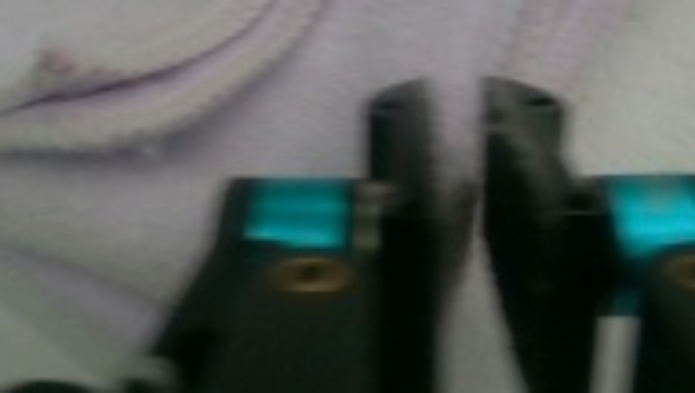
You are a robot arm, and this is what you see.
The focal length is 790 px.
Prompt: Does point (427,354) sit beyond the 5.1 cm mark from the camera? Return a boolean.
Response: true

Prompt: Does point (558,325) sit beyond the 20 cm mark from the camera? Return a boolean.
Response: false

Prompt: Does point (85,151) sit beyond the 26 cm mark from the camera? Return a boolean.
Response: false

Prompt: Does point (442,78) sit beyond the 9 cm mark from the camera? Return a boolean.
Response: true

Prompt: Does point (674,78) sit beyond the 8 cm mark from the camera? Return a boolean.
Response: true

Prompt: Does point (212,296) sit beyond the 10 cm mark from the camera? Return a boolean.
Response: false

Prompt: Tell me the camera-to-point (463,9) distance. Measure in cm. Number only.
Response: 13.4

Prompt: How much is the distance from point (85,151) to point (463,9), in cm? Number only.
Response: 6.7

